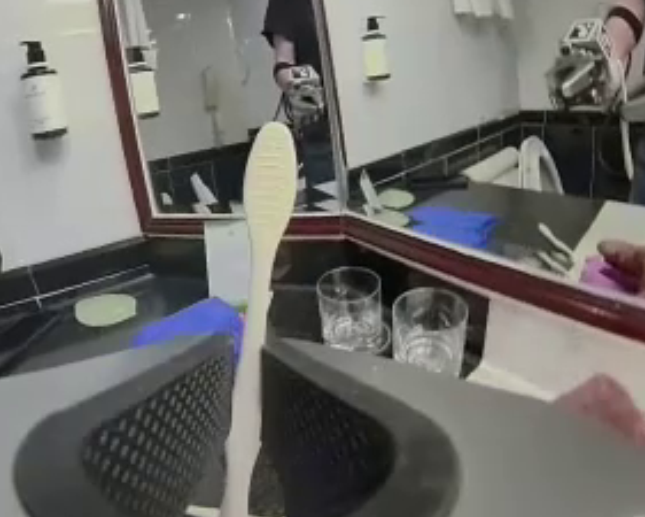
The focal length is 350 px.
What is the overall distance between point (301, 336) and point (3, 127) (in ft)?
1.946

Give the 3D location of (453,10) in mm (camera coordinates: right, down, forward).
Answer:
(501, -822, 996)

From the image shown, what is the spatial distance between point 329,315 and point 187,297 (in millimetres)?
292

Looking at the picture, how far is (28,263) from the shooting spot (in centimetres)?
50.6

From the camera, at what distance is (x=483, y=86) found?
4.014 ft

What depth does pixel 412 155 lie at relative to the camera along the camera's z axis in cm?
104.3

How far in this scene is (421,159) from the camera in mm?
1079

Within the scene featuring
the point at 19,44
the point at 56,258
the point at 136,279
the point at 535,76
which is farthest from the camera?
the point at 535,76

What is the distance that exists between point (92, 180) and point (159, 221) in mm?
147

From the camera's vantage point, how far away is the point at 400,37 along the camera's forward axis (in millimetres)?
869

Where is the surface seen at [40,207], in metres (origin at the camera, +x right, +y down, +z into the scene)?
(-0.495, -0.063, 0.485)

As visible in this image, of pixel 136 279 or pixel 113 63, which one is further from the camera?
pixel 136 279

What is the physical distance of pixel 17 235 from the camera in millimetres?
476

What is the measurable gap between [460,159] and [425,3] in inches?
22.28

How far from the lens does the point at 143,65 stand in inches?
22.58

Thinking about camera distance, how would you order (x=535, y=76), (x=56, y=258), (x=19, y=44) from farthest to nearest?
(x=535, y=76) → (x=56, y=258) → (x=19, y=44)

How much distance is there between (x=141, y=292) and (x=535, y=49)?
1.796m

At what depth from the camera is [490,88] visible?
126.1 cm

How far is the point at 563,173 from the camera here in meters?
1.505

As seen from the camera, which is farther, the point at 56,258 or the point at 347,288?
the point at 56,258

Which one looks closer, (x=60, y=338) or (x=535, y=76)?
(x=60, y=338)

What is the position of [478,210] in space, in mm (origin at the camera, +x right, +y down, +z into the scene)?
(367, -99, 800)

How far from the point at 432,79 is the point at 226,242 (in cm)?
88.7
